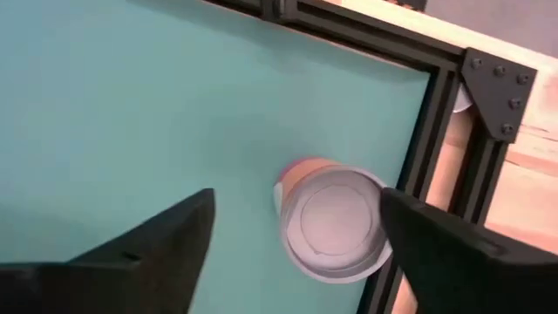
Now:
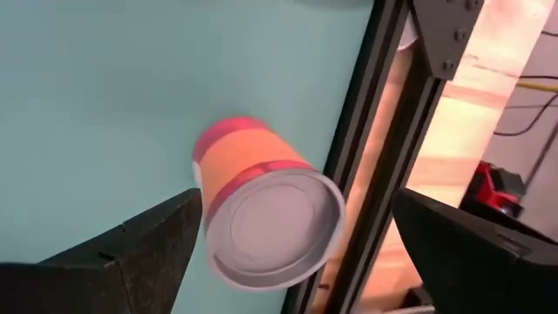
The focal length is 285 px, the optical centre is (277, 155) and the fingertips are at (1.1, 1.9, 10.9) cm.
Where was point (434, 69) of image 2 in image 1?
[493, 131]
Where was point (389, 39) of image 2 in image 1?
[444, 104]
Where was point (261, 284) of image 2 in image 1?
[331, 276]
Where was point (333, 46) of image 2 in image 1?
[395, 108]
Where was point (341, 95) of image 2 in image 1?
[403, 148]
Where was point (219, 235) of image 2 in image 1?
[291, 228]
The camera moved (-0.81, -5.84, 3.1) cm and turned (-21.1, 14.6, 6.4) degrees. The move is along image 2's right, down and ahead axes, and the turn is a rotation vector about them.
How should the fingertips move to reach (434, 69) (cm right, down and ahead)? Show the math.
In image 1: (493, 131)
Lens distortion: small
With the camera's turn undone = (493, 131) rotated by (21.1, -14.6, -6.4) degrees = (402, 8)
Shift in y = 8 - 69 = -61 px
Pixels from centre = 8 - 155 = -147 px
Depth = (focal length * move down - pixels from centre * move ahead) / shift = (285 * (-5.84) - (-147) * 3.1) / (-61) = (-1664.4 - (-455.7)) / (-61) = -1208.7 / (-61) = 19.8 cm
Right of the camera ~ 11.1 cm
Down from the camera ~ -6.0 cm
From the fingertips = (right, down, depth) - fingertips = (11.1, -6.0, 19.8) - (1.1, 1.9, 10.9) = (10.0, -7.9, 8.9) cm
Would the fingertips close on that exact spot? no
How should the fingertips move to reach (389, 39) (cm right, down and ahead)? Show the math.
In image 1: (444, 104)
Lens distortion: small
With the camera's turn undone = (444, 104) rotated by (21.1, -14.6, -6.4) degrees = (361, -21)
Shift in y = -21 - 39 = -60 px
Pixels from centre = -21 - 155 = -176 px
Depth = (focal length * move down - pixels from centre * move ahead) / shift = (285 * (-5.84) - (-176) * 3.1) / (-60) = (-1664.4 - (-545.6)) / (-60) = -1118.8 / (-60) = 18.6 cm
Right of the camera = (x - centre x) * depth / focal length = (389 - 277) * 18.6 / 285 = 7.3 cm
Down from the camera = (y - centre y) * depth / focal length = (39 - 155) * 18.6 / 285 = -7.6 cm
From the fingertips = (right, down, depth) - fingertips = (7.3, -7.6, 18.6) - (1.1, 1.9, 10.9) = (6.2, -9.5, 7.7) cm
Would the fingertips close on that exact spot? no
